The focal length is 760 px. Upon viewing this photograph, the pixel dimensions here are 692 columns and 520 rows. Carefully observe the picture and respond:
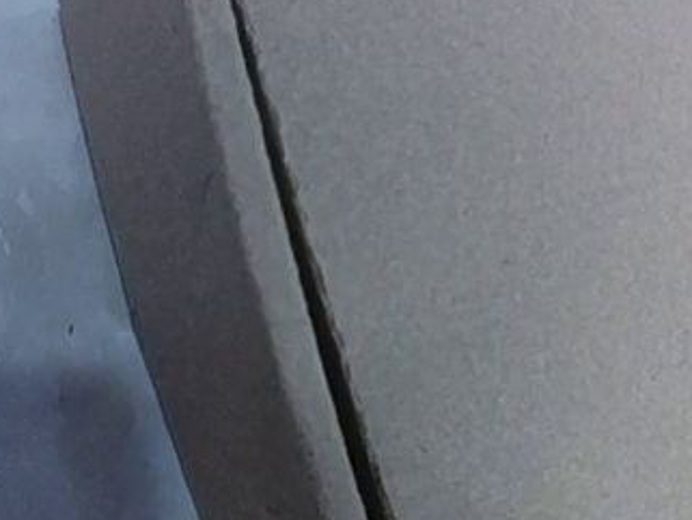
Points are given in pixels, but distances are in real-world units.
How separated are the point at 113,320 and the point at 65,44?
0.052 meters

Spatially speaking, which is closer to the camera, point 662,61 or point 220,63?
point 220,63

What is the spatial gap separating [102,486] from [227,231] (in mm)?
65

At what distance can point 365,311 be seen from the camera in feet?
0.267

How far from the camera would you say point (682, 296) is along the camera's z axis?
0.109 meters

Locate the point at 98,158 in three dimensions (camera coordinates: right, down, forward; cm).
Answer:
(-4.2, -1.7, 12.3)

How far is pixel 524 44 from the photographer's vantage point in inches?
4.01

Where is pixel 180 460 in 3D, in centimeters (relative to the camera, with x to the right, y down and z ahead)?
(-3.0, 3.5, 13.0)

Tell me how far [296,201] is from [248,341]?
0.017 m

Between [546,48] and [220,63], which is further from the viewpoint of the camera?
[546,48]

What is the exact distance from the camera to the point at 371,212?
0.084 meters

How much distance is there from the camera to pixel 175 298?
0.340ft

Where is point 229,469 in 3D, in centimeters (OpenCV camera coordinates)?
(-1.6, 2.9, 10.2)

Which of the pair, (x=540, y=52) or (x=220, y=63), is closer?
(x=220, y=63)

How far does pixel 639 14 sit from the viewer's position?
118 mm

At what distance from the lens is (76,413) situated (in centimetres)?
12.3

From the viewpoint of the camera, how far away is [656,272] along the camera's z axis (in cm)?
10.7

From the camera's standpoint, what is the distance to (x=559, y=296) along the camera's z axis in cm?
9.6
